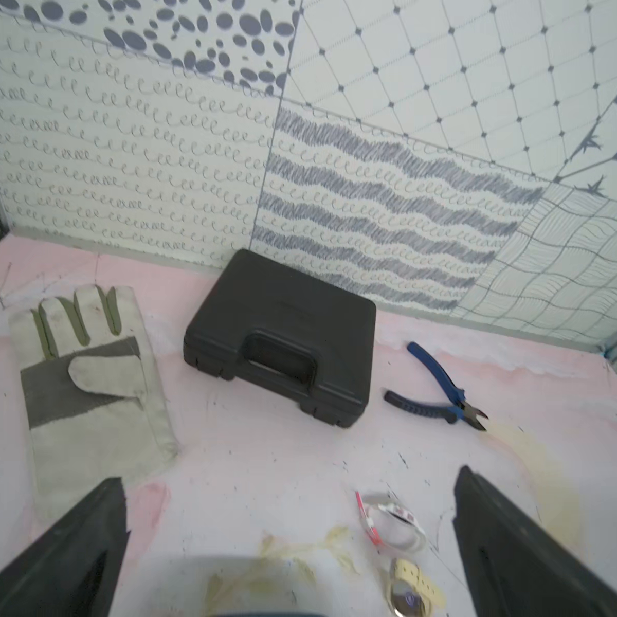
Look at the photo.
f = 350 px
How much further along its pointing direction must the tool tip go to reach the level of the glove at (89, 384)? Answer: Approximately 0.239 m.
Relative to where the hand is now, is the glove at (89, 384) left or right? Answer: Easy: left.
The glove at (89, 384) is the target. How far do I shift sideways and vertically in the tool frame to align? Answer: It's 0.224 m to the left and 0.162 m down in the gripper's frame.
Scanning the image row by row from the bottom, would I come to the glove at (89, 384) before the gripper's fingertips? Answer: No.
